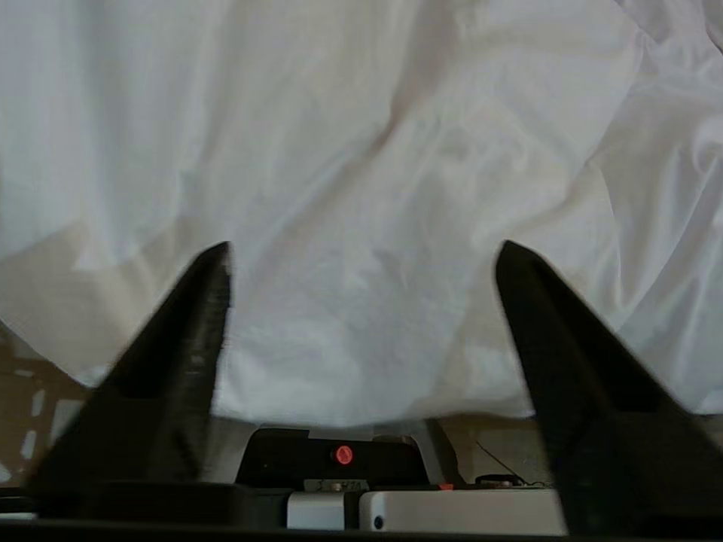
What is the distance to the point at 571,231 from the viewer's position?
1.430ft

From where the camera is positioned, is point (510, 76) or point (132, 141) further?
point (510, 76)

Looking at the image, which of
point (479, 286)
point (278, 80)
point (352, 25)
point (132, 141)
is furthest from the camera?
point (479, 286)

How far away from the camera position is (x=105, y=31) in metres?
0.24

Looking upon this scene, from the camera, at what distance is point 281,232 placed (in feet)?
1.02

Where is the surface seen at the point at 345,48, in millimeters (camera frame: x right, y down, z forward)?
(-11, -149, 332)

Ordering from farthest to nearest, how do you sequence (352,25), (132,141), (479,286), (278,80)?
1. (479,286)
2. (352,25)
3. (278,80)
4. (132,141)

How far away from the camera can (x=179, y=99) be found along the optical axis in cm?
26.5

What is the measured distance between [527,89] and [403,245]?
0.19 m

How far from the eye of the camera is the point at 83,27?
235mm

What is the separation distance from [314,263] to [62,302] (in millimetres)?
154

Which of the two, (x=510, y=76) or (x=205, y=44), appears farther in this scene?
(x=510, y=76)

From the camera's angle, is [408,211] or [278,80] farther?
[408,211]

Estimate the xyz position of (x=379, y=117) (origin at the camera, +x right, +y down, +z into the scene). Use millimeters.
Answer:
(12, -103, 335)

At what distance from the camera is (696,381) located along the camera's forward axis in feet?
1.68

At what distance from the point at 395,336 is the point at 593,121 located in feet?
1.01

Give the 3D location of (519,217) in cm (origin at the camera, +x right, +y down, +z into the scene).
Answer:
(12.7, -4.3, 40.8)

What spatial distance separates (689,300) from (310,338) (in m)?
0.37

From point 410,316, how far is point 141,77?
24.7 centimetres

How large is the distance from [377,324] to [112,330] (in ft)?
0.64

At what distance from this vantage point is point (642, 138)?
0.53 meters

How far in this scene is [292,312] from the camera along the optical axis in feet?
1.11

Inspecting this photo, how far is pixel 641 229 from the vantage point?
1.566ft
